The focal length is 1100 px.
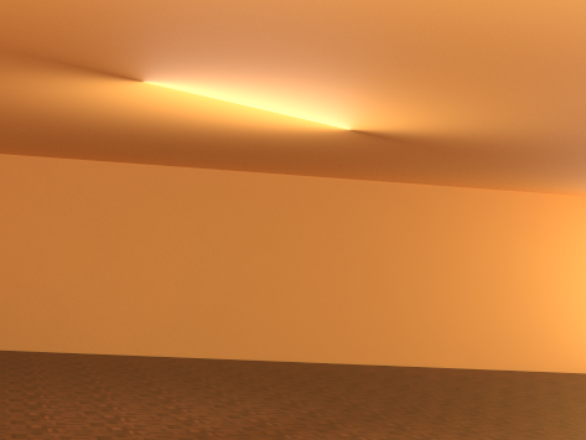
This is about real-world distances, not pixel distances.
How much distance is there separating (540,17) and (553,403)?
5.25m

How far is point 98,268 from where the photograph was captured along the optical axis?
381 inches

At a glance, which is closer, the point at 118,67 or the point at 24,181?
the point at 118,67

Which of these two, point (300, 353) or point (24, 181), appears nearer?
point (24, 181)

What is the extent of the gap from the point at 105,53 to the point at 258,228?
575 centimetres

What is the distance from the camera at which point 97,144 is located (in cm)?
816

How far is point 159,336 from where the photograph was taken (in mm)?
9801

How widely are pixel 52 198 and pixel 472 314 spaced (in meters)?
4.09

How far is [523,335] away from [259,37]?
7.39 meters

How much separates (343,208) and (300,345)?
132cm

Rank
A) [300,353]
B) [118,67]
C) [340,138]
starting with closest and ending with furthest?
1. [118,67]
2. [340,138]
3. [300,353]

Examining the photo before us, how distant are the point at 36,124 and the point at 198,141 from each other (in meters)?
1.15

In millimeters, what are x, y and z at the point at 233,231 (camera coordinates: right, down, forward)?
(-542, 102, 9993)

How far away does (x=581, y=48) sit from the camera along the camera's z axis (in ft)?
12.7

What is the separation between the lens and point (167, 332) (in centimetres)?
982

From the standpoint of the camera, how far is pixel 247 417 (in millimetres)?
6429

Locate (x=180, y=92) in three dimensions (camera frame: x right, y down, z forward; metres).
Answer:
(-0.54, -0.61, 5.31)

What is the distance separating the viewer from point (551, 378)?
10.1m

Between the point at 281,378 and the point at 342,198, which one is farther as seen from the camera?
the point at 342,198

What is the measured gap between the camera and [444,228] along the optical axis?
10.5 meters

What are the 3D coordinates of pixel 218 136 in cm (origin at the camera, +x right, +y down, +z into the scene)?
(-49, -54, 722)

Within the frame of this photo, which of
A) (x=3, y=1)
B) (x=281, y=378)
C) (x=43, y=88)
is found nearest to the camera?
(x=3, y=1)

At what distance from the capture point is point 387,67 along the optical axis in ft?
14.4
